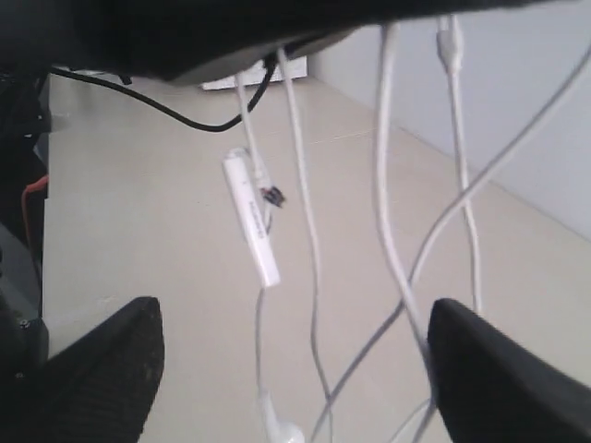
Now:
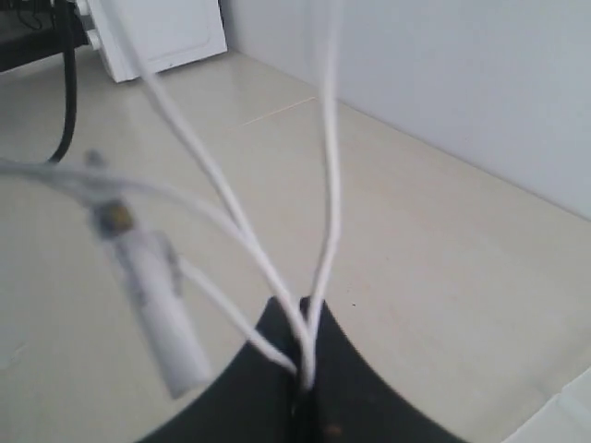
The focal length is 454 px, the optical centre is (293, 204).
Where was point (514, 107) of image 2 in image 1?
[587, 164]
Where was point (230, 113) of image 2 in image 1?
[306, 131]
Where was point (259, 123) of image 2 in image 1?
[333, 144]
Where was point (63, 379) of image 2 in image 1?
hidden
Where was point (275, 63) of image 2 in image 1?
[352, 93]
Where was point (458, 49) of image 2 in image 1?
[540, 103]
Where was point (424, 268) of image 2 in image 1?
[481, 296]
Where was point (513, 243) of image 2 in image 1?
[570, 289]
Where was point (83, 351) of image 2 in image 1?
[162, 309]
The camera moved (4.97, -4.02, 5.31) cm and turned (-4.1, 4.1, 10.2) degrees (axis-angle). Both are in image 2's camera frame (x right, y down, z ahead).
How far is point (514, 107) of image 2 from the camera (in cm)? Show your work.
Match in image 1: (587, 164)
Lens distortion: small
With the camera's turn undone = (587, 164) rotated by (4.1, -4.1, -10.2) degrees = (532, 86)
Disparity in y = 86 - 107 = -21 px
Pixels from centre = 86 - 204 = -118 px
Depth = (focal length · move down - pixels from centre · move ahead) / disparity = (454 · (-4.02) - (-118) · 5.31) / (-21) = (-1825.08 - (-626.58)) / (-21) = -1198.5 / (-21) = 57.1 cm
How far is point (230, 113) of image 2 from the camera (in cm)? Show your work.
Match in image 1: (306, 131)
Lens distortion: small
With the camera's turn undone = (306, 131) rotated by (4.1, -4.1, -10.2) degrees = (257, 99)
Disparity in x = 257 - 230 = 27 px
Pixels from centre = 257 - 293 = -36 px
Depth = (focal length · move right - pixels from centre · move ahead) / disparity = (454 · 4.97 - (-36) · 5.31) / 27 = (2256.38 - (-191.16)) / 27 = 2447.54 / 27 = 90.6 cm
